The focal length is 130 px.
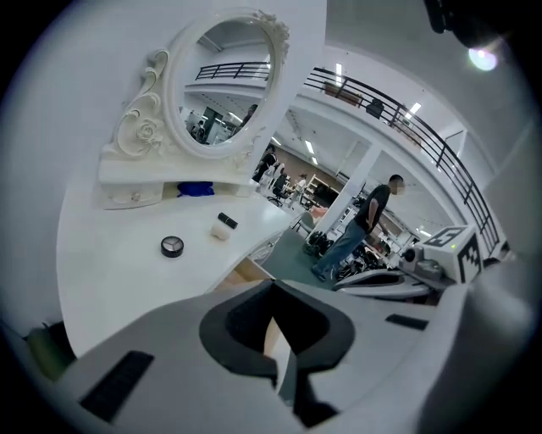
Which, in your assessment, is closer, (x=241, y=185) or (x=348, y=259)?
(x=241, y=185)

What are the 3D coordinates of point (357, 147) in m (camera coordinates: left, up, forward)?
(-2.237, 1.796, 2.655)

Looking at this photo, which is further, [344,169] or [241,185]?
[344,169]

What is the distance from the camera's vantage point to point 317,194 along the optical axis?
4377mm

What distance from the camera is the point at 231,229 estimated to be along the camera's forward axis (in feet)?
1.38

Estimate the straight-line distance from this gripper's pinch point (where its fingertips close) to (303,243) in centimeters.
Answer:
262.0

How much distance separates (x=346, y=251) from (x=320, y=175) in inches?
134.49

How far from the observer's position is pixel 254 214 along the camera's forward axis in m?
0.61

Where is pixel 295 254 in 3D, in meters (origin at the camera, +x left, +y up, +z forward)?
(-0.428, -0.627, 2.060)

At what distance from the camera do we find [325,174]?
4.21 m

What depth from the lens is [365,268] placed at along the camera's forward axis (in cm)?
223.0

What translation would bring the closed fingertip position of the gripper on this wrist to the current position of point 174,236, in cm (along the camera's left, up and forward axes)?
(22.6, 0.9, 13.9)

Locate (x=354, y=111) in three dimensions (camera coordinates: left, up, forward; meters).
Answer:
(-1.619, 2.039, 1.773)

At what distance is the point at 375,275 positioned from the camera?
0.14 meters

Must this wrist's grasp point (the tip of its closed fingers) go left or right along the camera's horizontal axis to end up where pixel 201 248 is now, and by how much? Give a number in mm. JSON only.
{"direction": "left", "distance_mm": 179}

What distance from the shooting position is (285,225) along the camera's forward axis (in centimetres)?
68.9

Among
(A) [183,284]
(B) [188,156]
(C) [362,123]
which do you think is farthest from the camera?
(C) [362,123]

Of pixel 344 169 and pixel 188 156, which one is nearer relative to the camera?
pixel 188 156

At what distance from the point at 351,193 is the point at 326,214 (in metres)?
0.64

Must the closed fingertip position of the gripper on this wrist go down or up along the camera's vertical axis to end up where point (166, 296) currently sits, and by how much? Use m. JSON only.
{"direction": "down", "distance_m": 0.081}

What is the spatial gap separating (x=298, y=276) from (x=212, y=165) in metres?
1.62

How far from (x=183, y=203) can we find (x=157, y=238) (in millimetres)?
186

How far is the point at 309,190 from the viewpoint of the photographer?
444.8 cm

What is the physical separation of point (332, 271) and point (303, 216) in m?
1.45

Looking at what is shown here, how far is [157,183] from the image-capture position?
0.29 meters

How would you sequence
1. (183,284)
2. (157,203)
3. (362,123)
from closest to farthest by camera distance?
(183,284) → (157,203) → (362,123)

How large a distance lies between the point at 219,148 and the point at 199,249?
0.47 m
